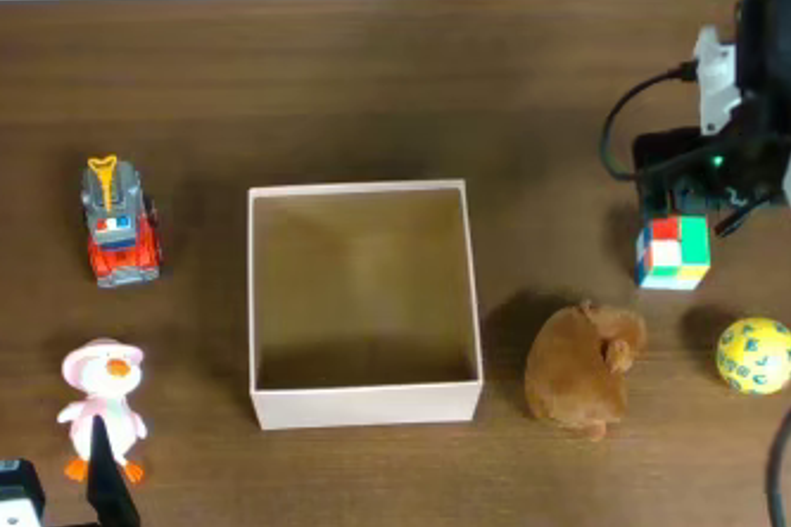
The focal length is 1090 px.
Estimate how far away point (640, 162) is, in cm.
83.5
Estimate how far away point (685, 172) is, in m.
0.814
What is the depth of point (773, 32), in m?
0.707
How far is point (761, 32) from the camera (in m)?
0.717
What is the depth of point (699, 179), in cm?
81.4
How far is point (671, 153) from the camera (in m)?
0.818
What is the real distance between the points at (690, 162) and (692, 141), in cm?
1.6
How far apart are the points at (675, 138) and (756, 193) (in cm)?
7.6
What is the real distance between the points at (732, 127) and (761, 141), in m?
0.119
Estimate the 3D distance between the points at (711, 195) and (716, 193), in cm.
0.4
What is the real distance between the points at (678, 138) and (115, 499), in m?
0.484
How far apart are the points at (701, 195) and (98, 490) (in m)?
0.484
